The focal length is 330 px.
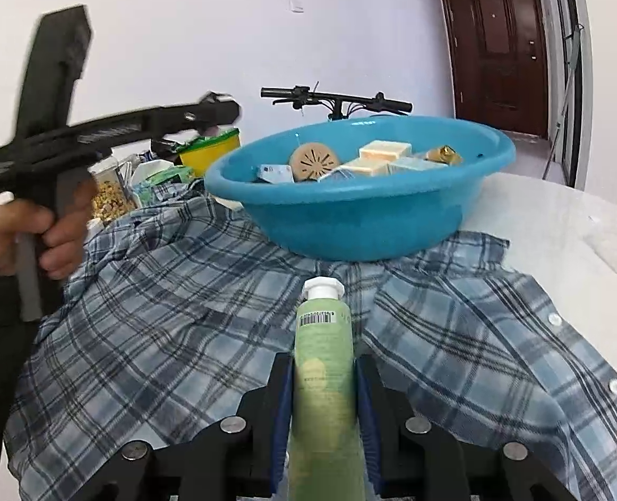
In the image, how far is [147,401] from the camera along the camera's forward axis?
210 millimetres

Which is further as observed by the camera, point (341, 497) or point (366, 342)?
point (366, 342)

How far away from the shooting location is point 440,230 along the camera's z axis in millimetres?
278

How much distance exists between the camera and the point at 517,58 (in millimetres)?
2690

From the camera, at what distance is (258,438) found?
0.239ft

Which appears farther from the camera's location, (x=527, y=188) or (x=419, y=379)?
(x=527, y=188)

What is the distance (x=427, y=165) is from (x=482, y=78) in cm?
390.4

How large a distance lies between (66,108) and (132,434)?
0.230 metres

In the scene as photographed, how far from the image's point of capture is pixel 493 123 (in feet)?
10.955

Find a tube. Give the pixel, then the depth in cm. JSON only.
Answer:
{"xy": [323, 403], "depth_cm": 9.9}

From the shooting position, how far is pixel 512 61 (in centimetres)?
275.7

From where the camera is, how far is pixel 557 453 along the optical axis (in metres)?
0.101

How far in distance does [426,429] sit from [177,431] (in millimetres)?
182

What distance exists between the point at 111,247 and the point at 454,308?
462 mm

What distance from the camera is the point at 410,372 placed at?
0.196 meters

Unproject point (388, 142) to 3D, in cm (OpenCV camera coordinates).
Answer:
(11.4, -15.7, 44.3)

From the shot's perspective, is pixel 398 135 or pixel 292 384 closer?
pixel 292 384

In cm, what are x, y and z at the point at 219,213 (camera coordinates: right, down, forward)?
(-12.1, -5.2, 43.5)
